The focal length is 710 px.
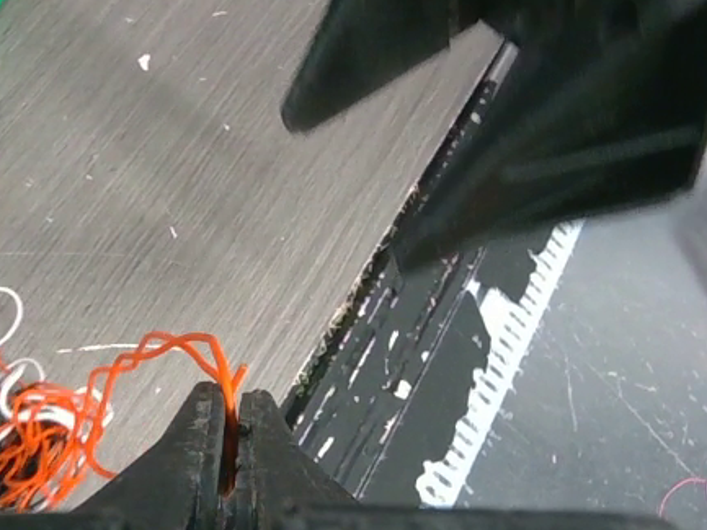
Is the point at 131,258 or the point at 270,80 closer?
the point at 131,258

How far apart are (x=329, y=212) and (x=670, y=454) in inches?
13.50

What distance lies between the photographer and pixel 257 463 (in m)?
0.095

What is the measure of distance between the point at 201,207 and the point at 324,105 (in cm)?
19.7

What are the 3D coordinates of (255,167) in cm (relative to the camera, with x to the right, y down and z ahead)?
(-6.3, -6.2, 44.9)

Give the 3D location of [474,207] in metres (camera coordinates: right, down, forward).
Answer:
(0.030, -0.014, 0.188)

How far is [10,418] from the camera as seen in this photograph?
12.38 inches

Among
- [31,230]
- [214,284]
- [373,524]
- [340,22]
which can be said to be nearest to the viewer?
[373,524]

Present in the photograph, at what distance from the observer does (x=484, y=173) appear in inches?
7.14

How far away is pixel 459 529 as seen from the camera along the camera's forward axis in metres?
0.035

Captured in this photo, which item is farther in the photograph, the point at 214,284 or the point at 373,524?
the point at 214,284

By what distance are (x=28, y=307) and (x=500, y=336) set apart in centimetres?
32.4

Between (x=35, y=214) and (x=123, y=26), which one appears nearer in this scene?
(x=35, y=214)

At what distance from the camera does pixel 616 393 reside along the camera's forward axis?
57.4cm

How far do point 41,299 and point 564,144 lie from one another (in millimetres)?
286

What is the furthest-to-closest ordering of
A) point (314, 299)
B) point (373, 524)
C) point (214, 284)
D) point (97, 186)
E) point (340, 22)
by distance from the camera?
1. point (314, 299)
2. point (214, 284)
3. point (97, 186)
4. point (340, 22)
5. point (373, 524)

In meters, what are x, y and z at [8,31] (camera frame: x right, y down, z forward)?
(-0.195, -0.133, 0.381)

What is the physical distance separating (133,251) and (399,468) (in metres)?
0.218

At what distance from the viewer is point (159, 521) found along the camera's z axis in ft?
0.240

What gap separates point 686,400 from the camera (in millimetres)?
614

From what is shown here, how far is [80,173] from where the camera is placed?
0.388m

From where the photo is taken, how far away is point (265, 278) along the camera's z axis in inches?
17.22

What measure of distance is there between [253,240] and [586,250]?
11.16 inches
